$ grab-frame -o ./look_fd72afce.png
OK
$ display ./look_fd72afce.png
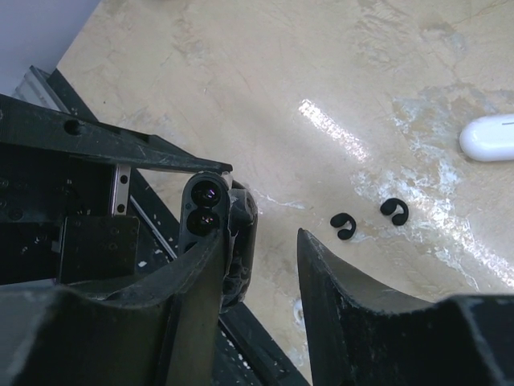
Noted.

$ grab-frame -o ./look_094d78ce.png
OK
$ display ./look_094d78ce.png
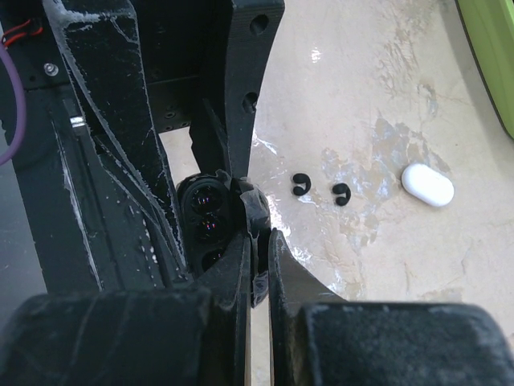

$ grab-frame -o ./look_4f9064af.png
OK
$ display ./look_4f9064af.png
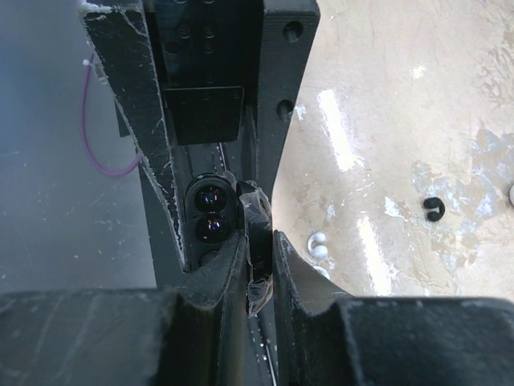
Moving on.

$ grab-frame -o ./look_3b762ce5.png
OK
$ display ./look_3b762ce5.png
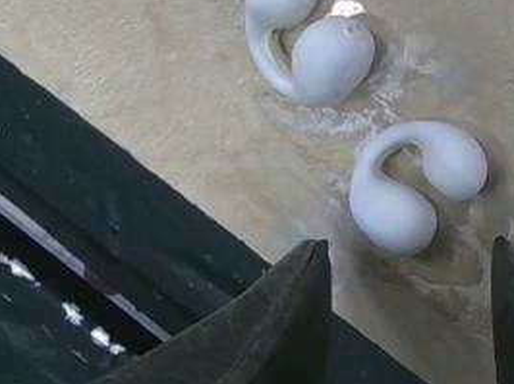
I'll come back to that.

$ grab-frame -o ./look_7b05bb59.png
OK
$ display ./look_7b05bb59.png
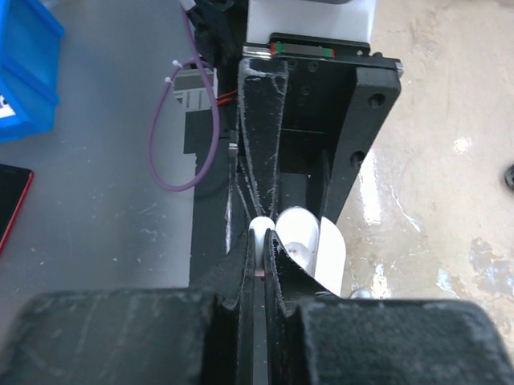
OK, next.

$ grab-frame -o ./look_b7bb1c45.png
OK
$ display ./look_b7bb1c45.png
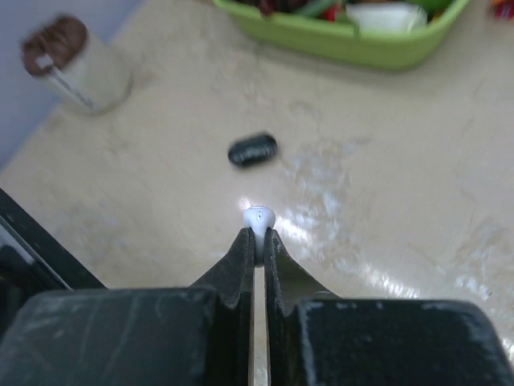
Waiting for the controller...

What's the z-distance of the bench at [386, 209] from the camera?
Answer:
approx. 35.0 centimetres
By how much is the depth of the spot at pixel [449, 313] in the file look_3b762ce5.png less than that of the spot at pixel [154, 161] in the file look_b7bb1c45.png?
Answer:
32.3 centimetres
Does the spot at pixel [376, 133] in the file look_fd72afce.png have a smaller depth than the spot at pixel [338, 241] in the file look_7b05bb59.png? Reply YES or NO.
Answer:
NO
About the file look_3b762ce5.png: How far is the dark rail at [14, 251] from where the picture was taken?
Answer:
approx. 19.7 centimetres
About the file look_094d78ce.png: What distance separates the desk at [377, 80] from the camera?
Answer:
approx. 40.1 centimetres
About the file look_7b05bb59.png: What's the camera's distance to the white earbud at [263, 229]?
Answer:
approx. 14.1 centimetres
